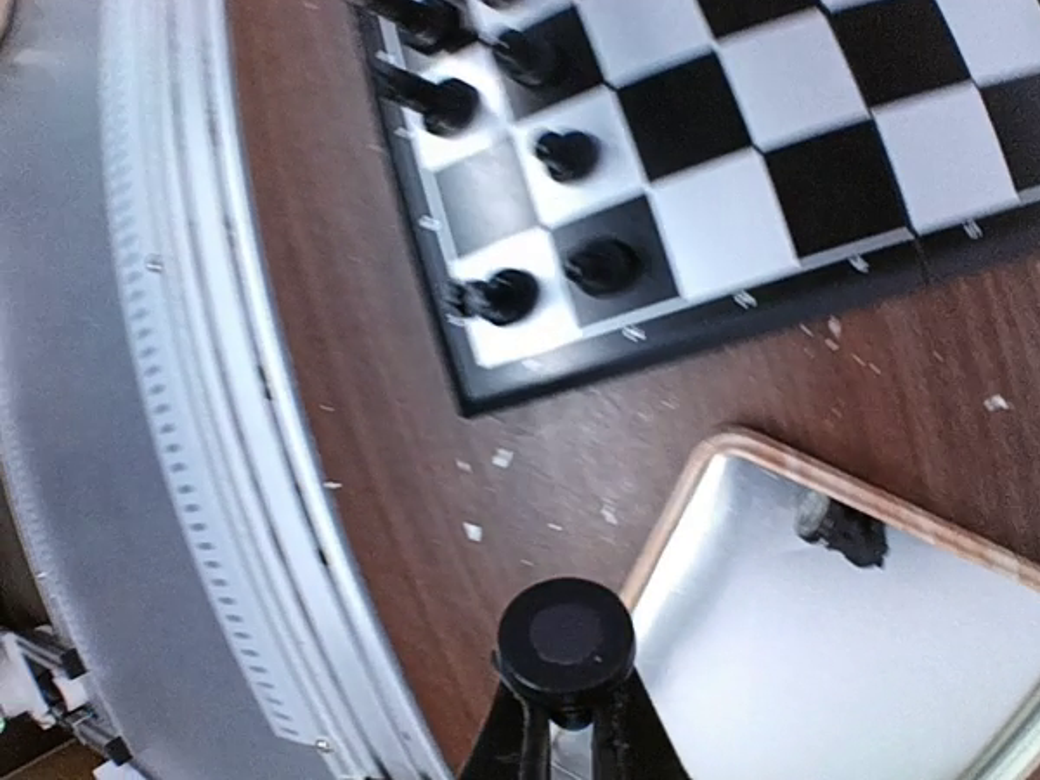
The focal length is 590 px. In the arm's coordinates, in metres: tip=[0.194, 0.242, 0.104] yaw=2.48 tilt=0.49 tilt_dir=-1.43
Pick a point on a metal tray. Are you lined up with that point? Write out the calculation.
Metal tray: at (949, 663)
Going straight down, the gripper lands at: (671, 521)
Offset right in the image: about 0.097 m
Offset up in the image: about -0.053 m
Image right, in the arm's axes = (cos(yaw), sin(yaw)) = (cos(2.48), sin(2.48)) = (-0.789, 0.614)
Image up, in the arm's axes = (-sin(yaw), cos(yaw)) = (-0.614, -0.789)
Move = offset right * image right + offset up * image up = 0.097 * (-0.789, 0.614) + (-0.053) * (-0.614, -0.789) = (-0.044, 0.101) m
Goal = tip + move = (0.194, 0.242) + (-0.044, 0.101) = (0.150, 0.343) m
Distance to move = sqrt((-0.044)^2 + 0.101^2) = 0.110 m
Lined up (within 0.02 m)? 0.110 >= 0.02, so no
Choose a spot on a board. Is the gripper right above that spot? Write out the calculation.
Board: at (841, 129)
Going straight down, the gripper lands at: (671, 521)
Offset right in the image: about 0.048 m
Offset up in the image: about 0.109 m
Image right, in the arm's axes = (cos(yaw), sin(yaw)) = (cos(2.48), sin(2.48)) = (-0.789, 0.614)
Image up, in the arm's axes = (-sin(yaw), cos(yaw)) = (-0.614, -0.789)
Move = offset right * image right + offset up * image up = 0.048 * (-0.789, 0.614) + 0.109 * (-0.614, -0.789) = (-0.105, -0.057) m
Goal = tip + move = (0.194, 0.242) + (-0.105, -0.057) = (0.089, 0.185) m
Distance to move = sqrt((-0.105)^2 + (-0.057)^2) = 0.119 m
Lined up (within 0.02 m)? 0.119 >= 0.02, so no
